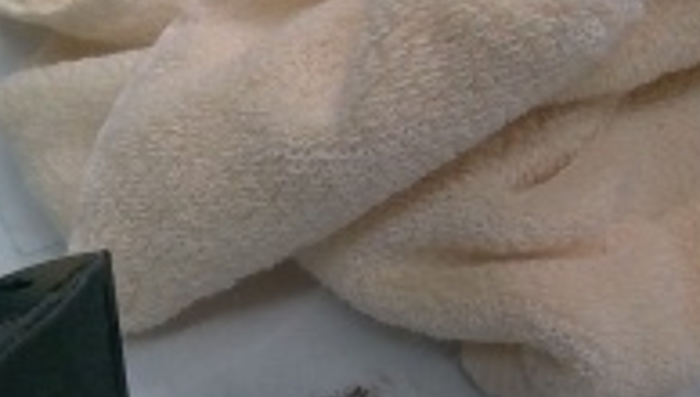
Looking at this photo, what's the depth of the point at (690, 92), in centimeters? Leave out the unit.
17.7

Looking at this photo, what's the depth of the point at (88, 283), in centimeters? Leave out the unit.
9.0

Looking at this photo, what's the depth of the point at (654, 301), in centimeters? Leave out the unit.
15.7

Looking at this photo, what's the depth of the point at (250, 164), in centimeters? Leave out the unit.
14.6

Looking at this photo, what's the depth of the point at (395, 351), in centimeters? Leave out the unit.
16.9

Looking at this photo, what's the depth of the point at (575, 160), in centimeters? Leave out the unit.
16.4

